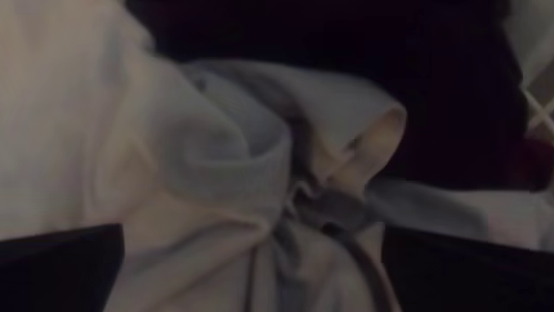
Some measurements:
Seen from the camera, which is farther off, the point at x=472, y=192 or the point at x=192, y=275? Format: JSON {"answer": "point at x=472, y=192"}
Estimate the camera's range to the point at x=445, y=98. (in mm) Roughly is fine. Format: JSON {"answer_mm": 167}
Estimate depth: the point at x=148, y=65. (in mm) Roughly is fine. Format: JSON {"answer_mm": 155}
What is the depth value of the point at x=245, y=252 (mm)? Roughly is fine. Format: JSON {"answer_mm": 144}
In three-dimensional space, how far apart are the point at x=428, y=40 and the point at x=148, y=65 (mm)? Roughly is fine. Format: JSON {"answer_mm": 108}
